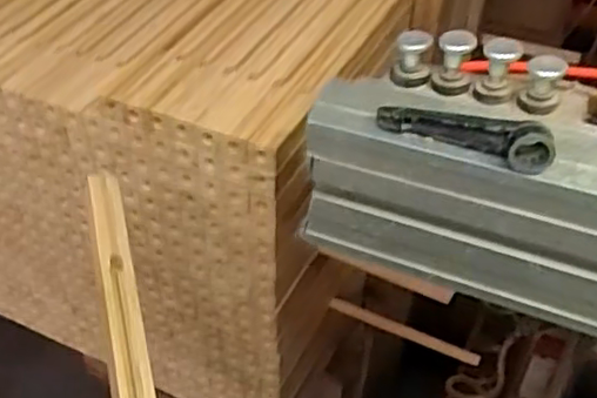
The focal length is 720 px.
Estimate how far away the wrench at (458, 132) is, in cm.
37.8
